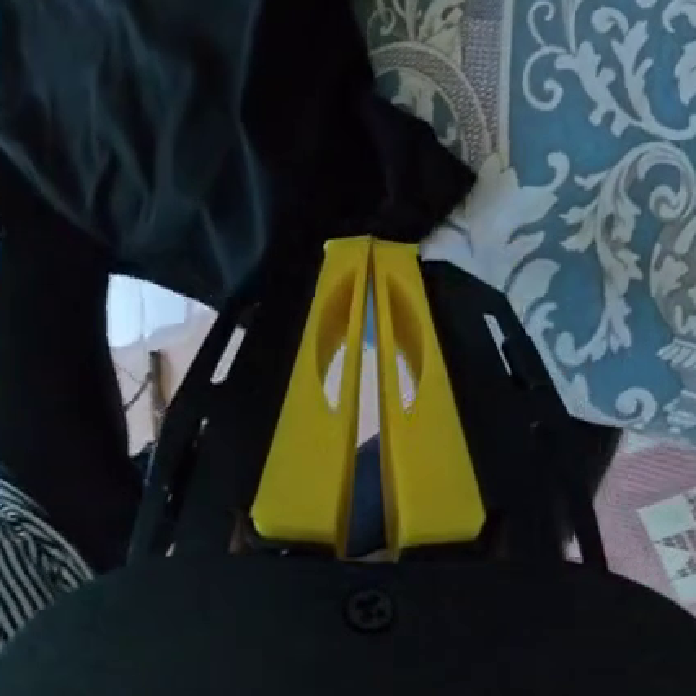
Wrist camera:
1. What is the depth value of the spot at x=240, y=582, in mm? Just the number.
53
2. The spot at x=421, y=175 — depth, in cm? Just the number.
22.4
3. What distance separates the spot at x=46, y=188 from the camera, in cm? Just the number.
44.0
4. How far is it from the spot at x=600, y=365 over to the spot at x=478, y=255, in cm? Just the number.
8.7
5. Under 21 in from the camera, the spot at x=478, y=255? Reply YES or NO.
YES
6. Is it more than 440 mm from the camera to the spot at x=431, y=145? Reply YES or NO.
NO
